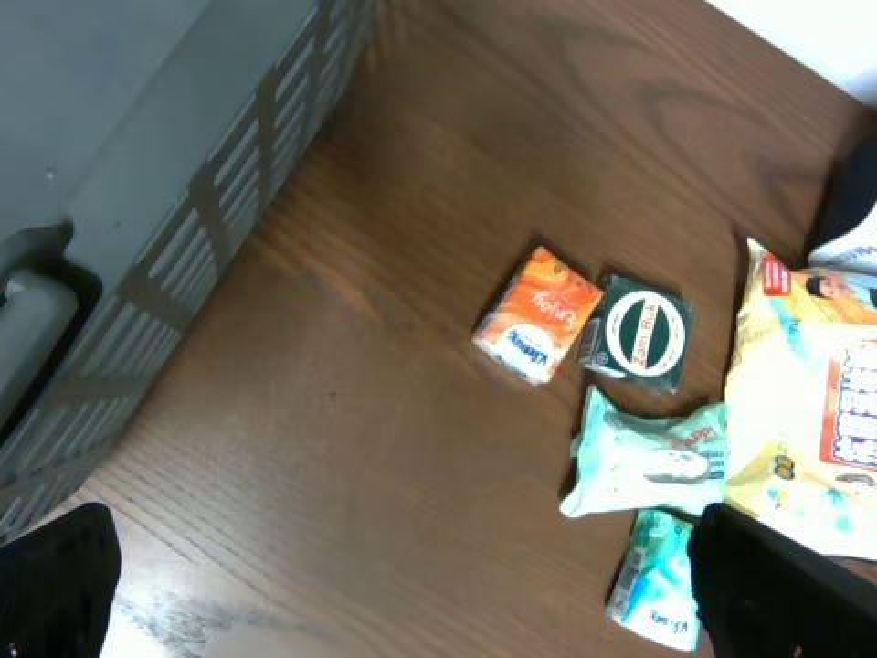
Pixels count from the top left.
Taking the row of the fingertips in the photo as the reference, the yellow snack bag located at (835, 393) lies above it.
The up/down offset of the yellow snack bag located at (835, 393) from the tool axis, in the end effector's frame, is 13.1 cm down.
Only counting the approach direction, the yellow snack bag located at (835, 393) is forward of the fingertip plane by 25.1 cm.
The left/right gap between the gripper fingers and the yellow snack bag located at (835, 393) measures 28.1 cm right.
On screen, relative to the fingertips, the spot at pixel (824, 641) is lower.
